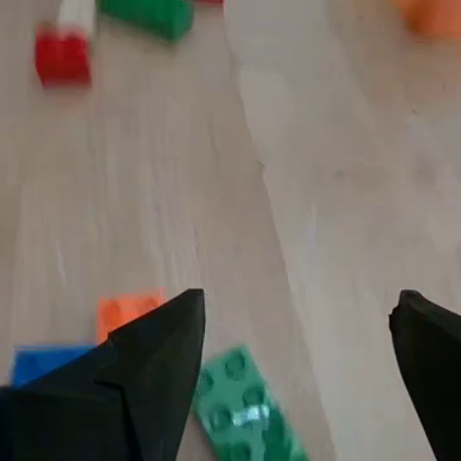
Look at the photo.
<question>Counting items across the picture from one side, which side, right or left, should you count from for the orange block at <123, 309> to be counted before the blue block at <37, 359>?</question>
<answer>right</answer>
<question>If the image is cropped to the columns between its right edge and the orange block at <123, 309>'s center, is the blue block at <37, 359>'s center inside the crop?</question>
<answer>no</answer>
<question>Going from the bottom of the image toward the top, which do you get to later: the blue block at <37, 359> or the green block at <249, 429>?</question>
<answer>the blue block</answer>
